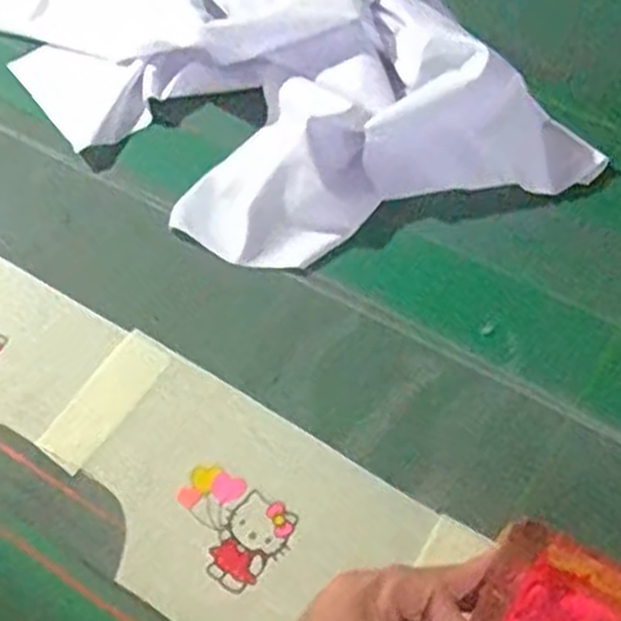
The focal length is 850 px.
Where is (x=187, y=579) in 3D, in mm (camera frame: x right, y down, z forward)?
(-80, 175, 554)

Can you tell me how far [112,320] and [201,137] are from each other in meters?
0.200

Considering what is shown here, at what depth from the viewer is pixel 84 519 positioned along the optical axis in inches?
22.79

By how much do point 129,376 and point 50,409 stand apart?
6.1 centimetres

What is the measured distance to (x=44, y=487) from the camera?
58.8 cm

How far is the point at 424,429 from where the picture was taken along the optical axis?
59.4 centimetres

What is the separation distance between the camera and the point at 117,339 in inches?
25.94

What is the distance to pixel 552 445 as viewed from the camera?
0.573m

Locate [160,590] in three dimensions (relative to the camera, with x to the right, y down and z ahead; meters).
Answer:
(-0.098, 0.183, 0.553)

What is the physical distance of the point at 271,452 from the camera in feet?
1.950

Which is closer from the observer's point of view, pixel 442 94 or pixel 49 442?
pixel 49 442

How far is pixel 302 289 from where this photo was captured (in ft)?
2.204

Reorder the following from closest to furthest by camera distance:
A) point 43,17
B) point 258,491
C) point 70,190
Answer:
point 258,491 < point 70,190 < point 43,17

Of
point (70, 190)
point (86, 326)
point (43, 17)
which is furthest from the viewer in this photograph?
point (43, 17)

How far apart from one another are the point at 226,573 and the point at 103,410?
15.6 centimetres

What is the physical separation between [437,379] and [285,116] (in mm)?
284

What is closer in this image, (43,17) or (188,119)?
(188,119)

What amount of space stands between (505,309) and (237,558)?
0.271 meters

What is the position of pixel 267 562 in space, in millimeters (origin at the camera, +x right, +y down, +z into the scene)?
(-28, 166, 557)

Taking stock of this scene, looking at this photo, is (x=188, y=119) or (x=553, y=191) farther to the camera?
(x=188, y=119)

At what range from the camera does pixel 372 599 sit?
438mm

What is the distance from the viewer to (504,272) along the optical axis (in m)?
0.664

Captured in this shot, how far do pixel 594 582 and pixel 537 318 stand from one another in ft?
0.700
